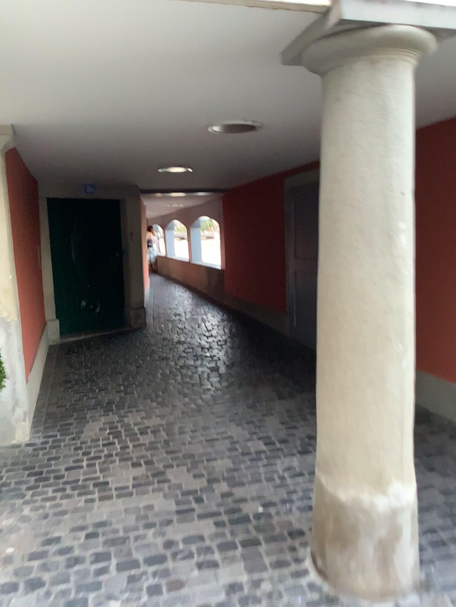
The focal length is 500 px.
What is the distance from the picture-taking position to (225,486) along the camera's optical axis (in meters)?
2.85

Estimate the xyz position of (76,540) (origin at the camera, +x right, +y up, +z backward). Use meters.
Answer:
(-0.72, -1.16, -2.39)

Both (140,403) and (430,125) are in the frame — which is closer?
(430,125)

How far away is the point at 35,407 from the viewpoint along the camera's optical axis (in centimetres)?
412

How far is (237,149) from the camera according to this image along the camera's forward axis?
455 centimetres

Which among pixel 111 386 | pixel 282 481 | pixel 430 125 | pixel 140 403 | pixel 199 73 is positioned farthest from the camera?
pixel 111 386

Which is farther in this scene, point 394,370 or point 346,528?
point 346,528

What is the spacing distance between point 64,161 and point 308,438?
3.16m

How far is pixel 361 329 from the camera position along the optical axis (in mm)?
1926

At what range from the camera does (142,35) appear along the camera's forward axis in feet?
6.06

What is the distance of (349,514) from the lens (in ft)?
6.62

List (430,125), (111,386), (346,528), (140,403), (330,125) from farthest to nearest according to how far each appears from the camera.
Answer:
(111,386), (140,403), (430,125), (346,528), (330,125)

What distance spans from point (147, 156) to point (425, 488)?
3515mm

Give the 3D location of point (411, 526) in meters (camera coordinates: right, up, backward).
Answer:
(0.74, -0.93, -2.04)

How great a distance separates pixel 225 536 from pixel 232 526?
0.26 ft

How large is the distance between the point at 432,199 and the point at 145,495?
295 cm

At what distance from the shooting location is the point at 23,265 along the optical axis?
396 centimetres

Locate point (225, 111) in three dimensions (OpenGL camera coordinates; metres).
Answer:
(-0.01, 1.13, -3.07)

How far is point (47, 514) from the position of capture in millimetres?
2613

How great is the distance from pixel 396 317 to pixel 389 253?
0.78 feet

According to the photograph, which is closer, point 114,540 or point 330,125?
point 330,125

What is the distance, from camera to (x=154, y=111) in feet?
9.68

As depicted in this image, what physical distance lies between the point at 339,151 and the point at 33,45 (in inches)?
47.9
